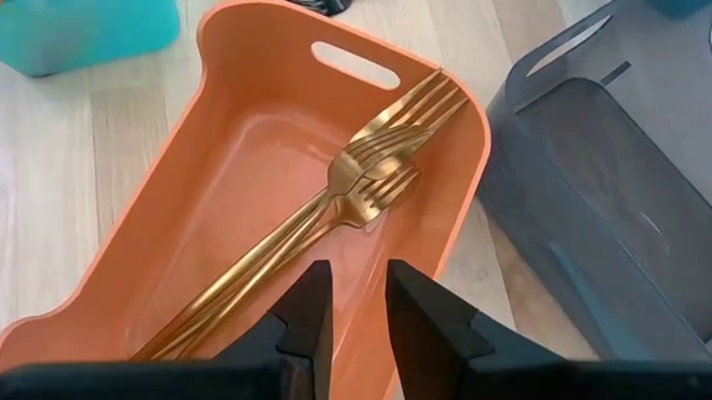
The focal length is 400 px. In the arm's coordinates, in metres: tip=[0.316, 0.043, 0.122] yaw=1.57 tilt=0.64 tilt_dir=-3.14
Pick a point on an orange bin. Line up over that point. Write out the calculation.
Orange bin: pixel (233, 72)
Going straight down, the gripper lands at: (336, 311)
Error right in the image ≈ -0.057 m
Error up in the image ≈ 0.125 m
Image right, in the arm's axes = (cos(yaw), sin(yaw)) = (cos(1.57), sin(1.57)) = (0.001, 1.000)
Image up, in the arm's axes = (-sin(yaw), cos(yaw)) = (-1.000, 0.001)
Move = error right × image right + error up × image up = -0.057 × (0.001, 1.000) + 0.125 × (-1.000, 0.001) = (-0.125, -0.057) m
Target = tip + move = (0.316, 0.043) + (-0.125, -0.057) = (0.191, -0.014) m
Distance to move = √((-0.125)² + (-0.057)²) = 0.137 m
Lined up before the move (within 0.02 m)? 0.137 ≥ 0.02, so no
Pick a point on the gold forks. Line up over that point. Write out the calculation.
Gold forks: pixel (356, 172)
Going straight down, the gripper lands at: (336, 311)
Error right in the image ≈ 0.007 m
Error up in the image ≈ 0.061 m
Image right, in the arm's axes = (cos(yaw), sin(yaw)) = (cos(1.57), sin(1.57)) = (0.001, 1.000)
Image up, in the arm's axes = (-sin(yaw), cos(yaw)) = (-1.000, 0.001)
Move = error right × image right + error up × image up = 0.007 × (0.001, 1.000) + 0.061 × (-1.000, 0.001) = (-0.061, 0.007) m
Target = tip + move = (0.316, 0.043) + (-0.061, 0.007) = (0.255, 0.050) m
Distance to move = √((-0.061)² + 0.007²) = 0.061 m
Lined up before the move (within 0.02 m)? 0.061 ≥ 0.02, so no
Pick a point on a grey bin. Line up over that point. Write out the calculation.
Grey bin: pixel (592, 160)
Going straight down, the gripper lands at: (336, 311)
Error right in the image ≈ 0.168 m
Error up in the image ≈ 0.097 m
Image right, in the arm's axes = (cos(yaw), sin(yaw)) = (cos(1.57), sin(1.57)) = (0.001, 1.000)
Image up, in the arm's axes = (-sin(yaw), cos(yaw)) = (-1.000, 0.001)
Move = error right × image right + error up × image up = 0.168 × (0.001, 1.000) + 0.097 × (-1.000, 0.001) = (-0.097, 0.168) m
Target = tip + move = (0.316, 0.043) + (-0.097, 0.168) = (0.219, 0.211) m
Distance to move = √((-0.097)² + 0.168²) = 0.194 m
Lined up before the move (within 0.02 m)? 0.194 ≥ 0.02, so no
